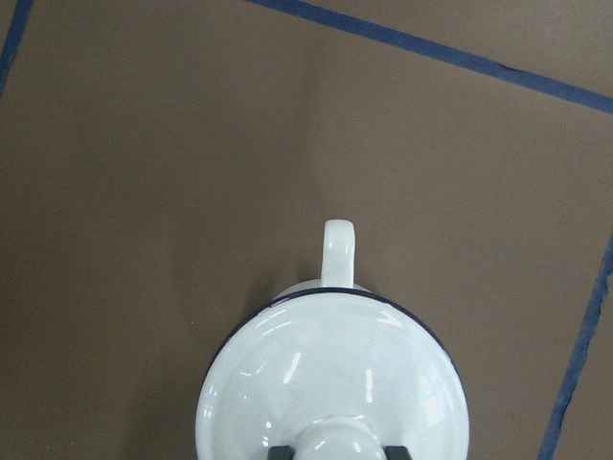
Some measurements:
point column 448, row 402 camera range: 0.172m
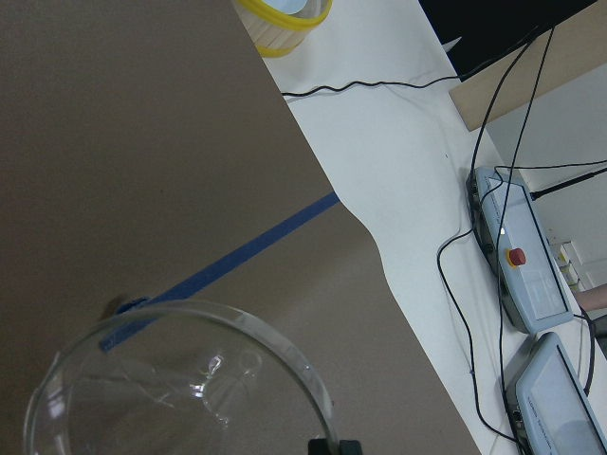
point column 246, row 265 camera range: 0.291m
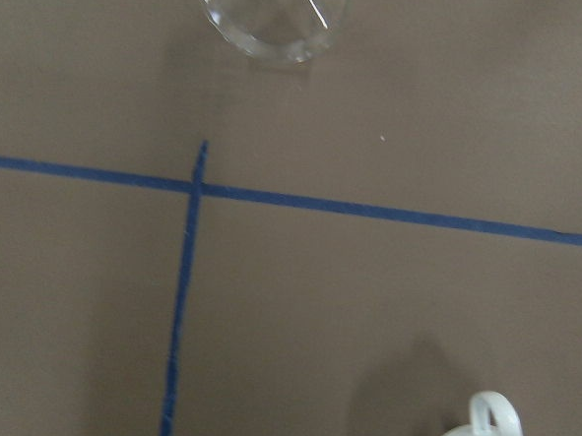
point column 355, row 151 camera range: 0.383m
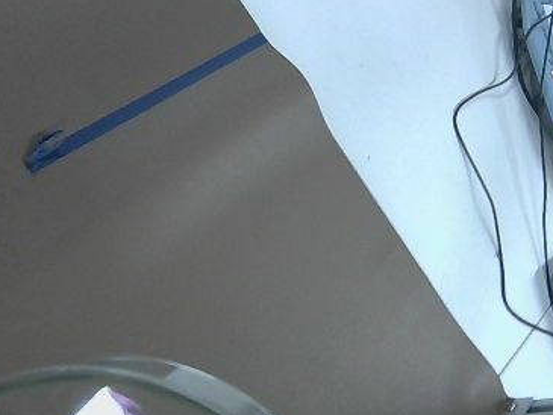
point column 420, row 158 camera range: 0.770m
